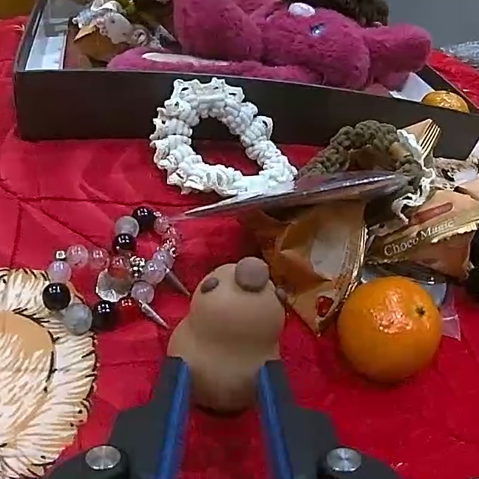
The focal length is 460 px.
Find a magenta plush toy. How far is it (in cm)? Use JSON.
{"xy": [245, 31], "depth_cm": 23.9}
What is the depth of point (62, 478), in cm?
7.3
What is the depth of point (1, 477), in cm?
10.5
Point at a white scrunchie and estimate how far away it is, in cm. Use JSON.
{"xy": [195, 98], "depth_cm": 20.9}
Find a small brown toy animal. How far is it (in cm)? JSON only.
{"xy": [232, 325], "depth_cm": 12.0}
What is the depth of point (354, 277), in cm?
17.3
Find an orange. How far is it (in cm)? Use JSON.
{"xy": [388, 321], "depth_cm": 14.3}
